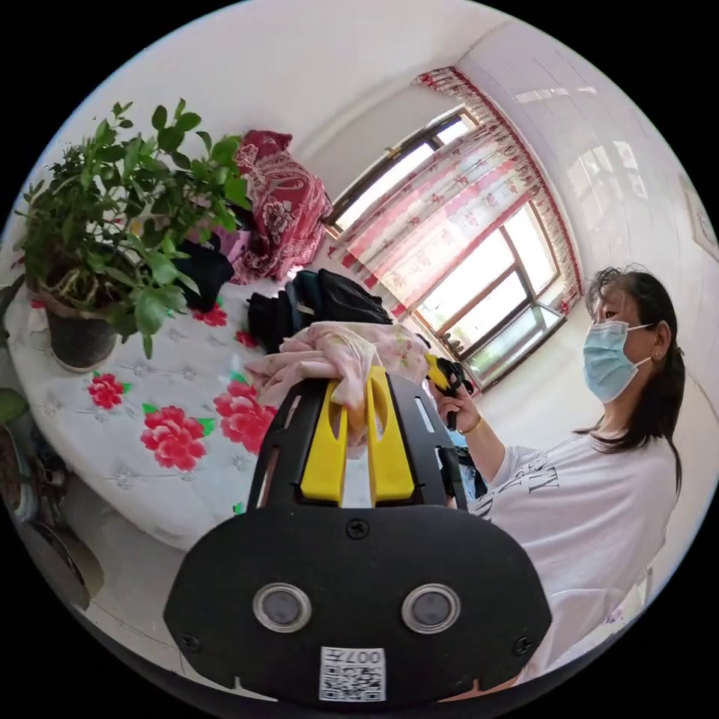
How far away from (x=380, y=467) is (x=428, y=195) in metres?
2.061

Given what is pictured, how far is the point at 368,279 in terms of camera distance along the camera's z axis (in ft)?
5.899

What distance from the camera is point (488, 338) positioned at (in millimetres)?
2415

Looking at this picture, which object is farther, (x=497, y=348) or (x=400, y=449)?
(x=497, y=348)

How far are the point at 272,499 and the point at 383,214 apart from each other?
1.936m

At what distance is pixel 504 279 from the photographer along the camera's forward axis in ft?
6.777

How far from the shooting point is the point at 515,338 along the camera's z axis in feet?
7.635

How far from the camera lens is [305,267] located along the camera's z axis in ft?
5.042

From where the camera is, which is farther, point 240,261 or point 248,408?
point 240,261

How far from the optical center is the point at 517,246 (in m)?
1.835

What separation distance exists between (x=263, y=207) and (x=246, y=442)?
0.841m

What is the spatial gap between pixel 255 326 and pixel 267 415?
0.927 feet

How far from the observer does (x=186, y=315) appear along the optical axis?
0.458 m

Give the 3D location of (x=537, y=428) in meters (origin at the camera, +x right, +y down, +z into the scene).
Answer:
(1.896, 0.692, 1.724)

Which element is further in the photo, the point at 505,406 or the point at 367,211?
the point at 505,406

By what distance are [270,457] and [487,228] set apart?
234.1 centimetres

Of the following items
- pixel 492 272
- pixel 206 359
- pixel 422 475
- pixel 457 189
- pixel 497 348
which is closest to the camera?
pixel 422 475

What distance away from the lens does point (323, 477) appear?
0.065 metres

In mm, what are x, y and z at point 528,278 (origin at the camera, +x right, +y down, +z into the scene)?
(2119, -1081, 2034)

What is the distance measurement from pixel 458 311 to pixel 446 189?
1356 millimetres

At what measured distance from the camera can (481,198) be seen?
4.567 feet

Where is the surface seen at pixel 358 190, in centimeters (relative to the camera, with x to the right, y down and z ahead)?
(-2.6, -154.5, 150.0)

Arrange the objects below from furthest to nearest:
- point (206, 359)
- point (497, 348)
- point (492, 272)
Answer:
point (497, 348) > point (492, 272) > point (206, 359)
